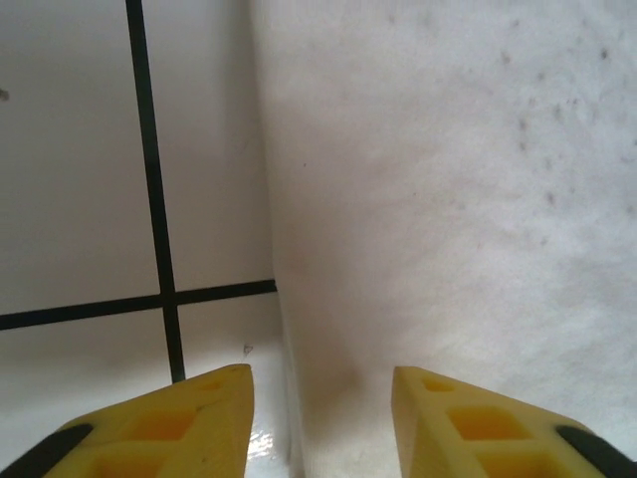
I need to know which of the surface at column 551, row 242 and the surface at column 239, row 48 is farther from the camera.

surface at column 551, row 242

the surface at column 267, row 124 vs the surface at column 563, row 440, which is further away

surface at column 267, row 124

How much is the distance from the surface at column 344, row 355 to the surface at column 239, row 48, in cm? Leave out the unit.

9.7

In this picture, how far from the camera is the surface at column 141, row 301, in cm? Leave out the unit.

10.8

